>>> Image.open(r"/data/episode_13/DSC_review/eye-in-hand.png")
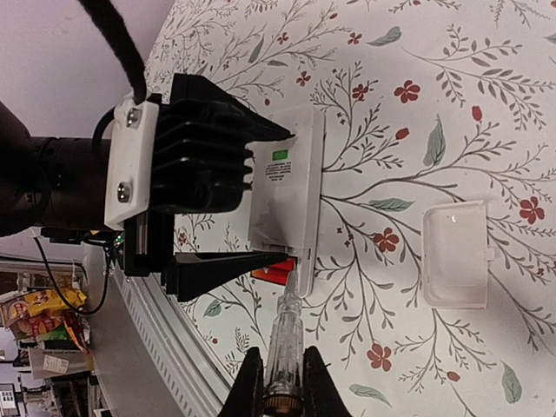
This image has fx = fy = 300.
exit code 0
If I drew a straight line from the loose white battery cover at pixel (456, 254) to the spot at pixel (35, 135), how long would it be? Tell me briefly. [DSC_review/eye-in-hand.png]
Approximately 73.0cm.
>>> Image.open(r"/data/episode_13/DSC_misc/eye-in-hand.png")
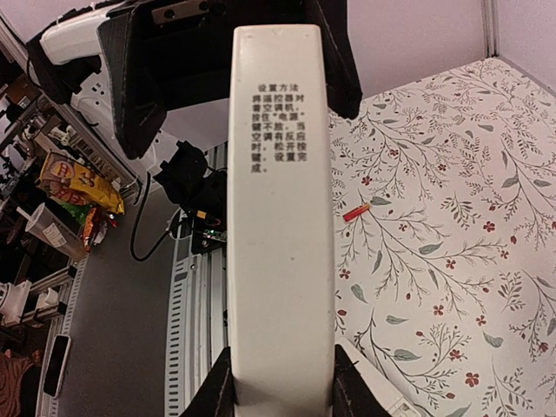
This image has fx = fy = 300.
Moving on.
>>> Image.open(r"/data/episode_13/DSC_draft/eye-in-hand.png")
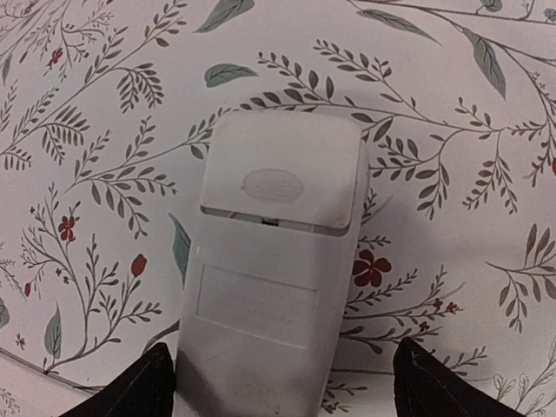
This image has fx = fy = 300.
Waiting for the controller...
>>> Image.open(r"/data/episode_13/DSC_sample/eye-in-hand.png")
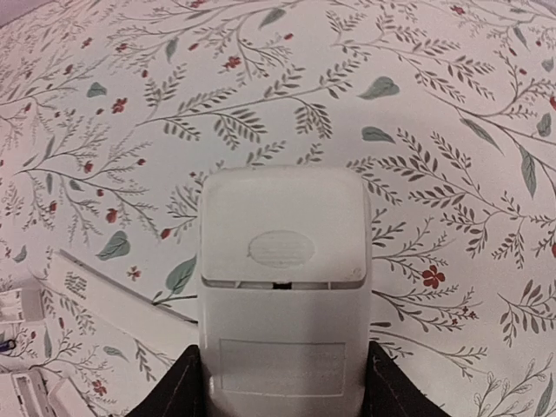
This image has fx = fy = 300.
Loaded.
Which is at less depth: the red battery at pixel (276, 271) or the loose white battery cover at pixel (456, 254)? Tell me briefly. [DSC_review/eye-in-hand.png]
The loose white battery cover is closer to the camera.
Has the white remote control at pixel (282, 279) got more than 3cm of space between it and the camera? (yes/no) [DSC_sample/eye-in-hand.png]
Yes
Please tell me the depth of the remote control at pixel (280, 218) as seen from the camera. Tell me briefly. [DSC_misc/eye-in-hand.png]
Maybe 7.6cm.
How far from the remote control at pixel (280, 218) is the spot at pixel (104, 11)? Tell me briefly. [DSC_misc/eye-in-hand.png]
It comes to 32.8cm.
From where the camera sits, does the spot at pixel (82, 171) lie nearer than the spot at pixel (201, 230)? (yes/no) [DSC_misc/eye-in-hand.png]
No
